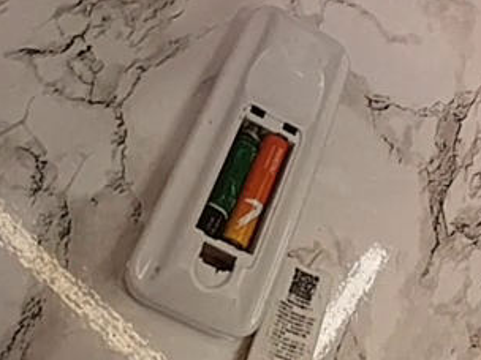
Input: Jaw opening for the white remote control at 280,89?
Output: 1.9 in or so.
